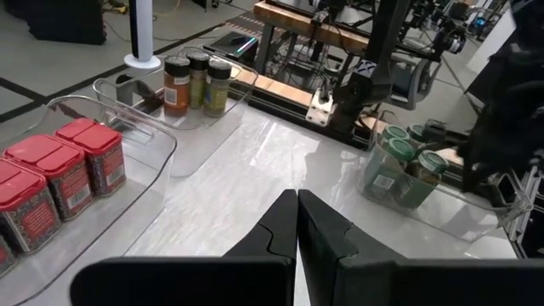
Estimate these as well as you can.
Which is farther out, the red-capped jar at (83, 133) or the green-capped spice jar at (426, 169)? Format: JSON
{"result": "green-capped spice jar"}

How much does the green-capped spice jar at (426, 169) measure along its longest side (inches)? Format: JSON
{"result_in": 4.2}

distance from the green-capped spice jar at (426, 169) to the red-capped jar at (83, 133) (inches)? Format: JSON
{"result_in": 19.1}

